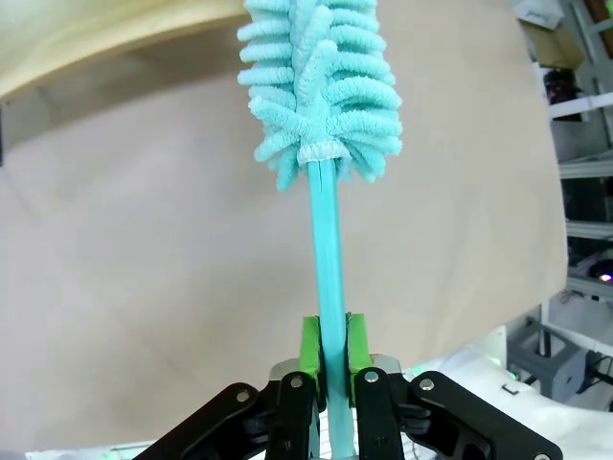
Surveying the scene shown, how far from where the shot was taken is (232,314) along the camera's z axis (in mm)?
383

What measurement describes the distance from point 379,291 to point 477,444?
34.7 cm

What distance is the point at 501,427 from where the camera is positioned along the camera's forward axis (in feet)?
0.25

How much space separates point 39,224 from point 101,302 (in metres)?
0.12

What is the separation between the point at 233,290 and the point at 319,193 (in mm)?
287

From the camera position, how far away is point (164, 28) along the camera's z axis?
194 millimetres

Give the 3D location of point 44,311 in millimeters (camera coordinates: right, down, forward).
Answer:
(-325, 93, 329)

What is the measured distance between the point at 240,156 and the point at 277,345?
221mm

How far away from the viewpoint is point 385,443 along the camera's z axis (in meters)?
0.08

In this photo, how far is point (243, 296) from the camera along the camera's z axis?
0.38m

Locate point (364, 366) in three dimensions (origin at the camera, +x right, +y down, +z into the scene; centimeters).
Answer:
(1.8, 4.4, 11.1)

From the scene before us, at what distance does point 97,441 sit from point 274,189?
42.0 cm

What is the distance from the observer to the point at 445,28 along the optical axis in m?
0.41

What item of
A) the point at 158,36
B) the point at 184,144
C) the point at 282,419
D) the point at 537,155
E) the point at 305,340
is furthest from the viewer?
the point at 537,155

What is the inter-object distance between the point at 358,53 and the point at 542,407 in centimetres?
56.5

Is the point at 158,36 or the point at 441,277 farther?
the point at 441,277

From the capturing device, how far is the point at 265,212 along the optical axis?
0.38 metres

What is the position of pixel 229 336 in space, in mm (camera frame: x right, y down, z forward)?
(-94, 116, 384)

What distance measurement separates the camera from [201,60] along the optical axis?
0.35 metres

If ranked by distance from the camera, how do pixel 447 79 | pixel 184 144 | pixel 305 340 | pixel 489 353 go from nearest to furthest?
pixel 305 340 < pixel 184 144 < pixel 447 79 < pixel 489 353

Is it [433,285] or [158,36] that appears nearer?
[158,36]

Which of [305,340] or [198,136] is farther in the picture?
[198,136]

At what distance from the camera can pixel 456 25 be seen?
41.6 cm
